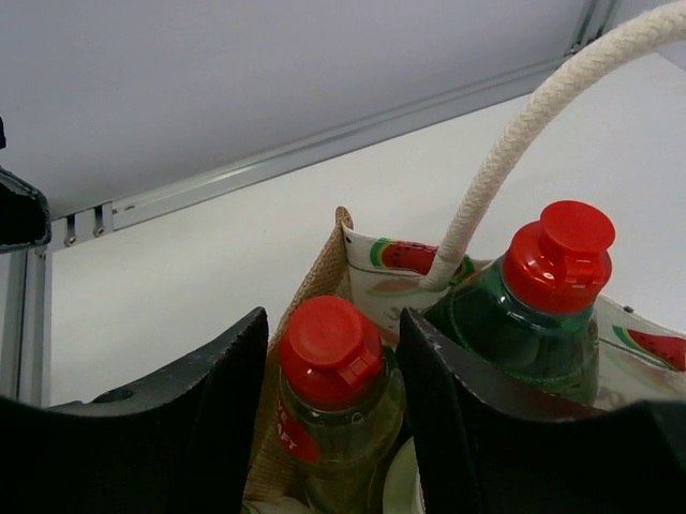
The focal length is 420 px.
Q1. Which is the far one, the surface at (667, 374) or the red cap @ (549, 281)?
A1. The surface at (667, 374)

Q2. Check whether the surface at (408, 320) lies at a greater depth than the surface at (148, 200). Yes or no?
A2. No

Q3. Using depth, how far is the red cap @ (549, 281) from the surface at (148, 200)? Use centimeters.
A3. 42.3 centimeters

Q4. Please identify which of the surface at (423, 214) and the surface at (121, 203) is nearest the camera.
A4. The surface at (423, 214)

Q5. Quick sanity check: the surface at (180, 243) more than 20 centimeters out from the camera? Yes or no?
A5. Yes

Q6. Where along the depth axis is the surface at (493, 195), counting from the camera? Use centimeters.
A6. 14.8 centimeters

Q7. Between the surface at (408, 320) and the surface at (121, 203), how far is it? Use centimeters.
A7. 41.6 centimeters

